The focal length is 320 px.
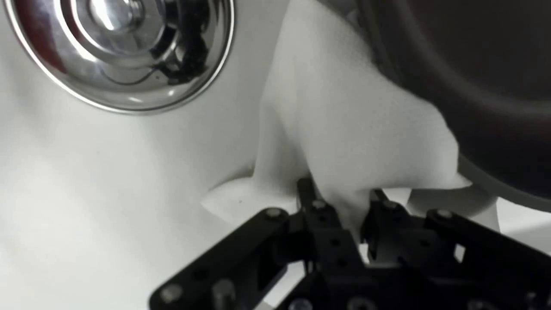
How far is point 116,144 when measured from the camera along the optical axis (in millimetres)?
163

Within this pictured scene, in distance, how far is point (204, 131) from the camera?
0.17 meters

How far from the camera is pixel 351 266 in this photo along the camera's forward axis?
88 mm

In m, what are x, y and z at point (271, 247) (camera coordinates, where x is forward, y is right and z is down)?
(0.109, -0.002, 0.032)

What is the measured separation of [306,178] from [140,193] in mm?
92

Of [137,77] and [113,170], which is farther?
[113,170]

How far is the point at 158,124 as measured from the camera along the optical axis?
162 mm

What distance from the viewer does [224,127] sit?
16.8 centimetres

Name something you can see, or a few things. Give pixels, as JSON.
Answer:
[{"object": "crumpled white cloth towel", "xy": [340, 125]}]

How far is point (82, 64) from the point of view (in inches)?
5.58

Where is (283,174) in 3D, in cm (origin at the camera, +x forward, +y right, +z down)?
(16.4, 0.4, 1.0)

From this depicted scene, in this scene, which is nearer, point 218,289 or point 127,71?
point 218,289

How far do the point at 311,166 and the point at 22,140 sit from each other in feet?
0.46

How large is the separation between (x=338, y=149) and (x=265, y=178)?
4.6 centimetres

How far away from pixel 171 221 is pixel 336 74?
124 mm

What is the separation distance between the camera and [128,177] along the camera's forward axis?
0.559 ft

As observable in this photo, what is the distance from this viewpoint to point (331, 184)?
143mm

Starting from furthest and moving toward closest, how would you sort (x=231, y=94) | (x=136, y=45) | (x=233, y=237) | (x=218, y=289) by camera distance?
(x=231, y=94), (x=136, y=45), (x=233, y=237), (x=218, y=289)
